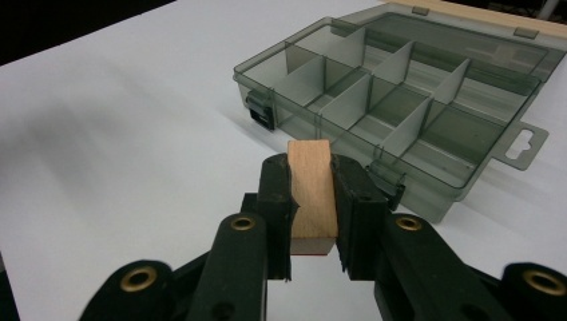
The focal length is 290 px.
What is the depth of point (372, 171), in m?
0.179
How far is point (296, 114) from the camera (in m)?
0.216
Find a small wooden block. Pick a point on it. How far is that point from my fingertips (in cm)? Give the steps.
Where the fingertips would meet: at (306, 177), depth: about 11.2 cm
Small wooden block: at (310, 191), depth: about 8.1 cm
Ahead = object depth - fingertip depth = 8.1 - 11.2 = -3.1 cm
Right of the fingertips: about -0.1 cm
Down from the fingertips: about 0.2 cm
Distance = sqrt(ahead^2 + right^2 + down^2) = sqrt((-3.1)^2 + (-0.1)^2 + 0.2^2) = 3.1 cm
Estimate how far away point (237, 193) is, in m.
0.212
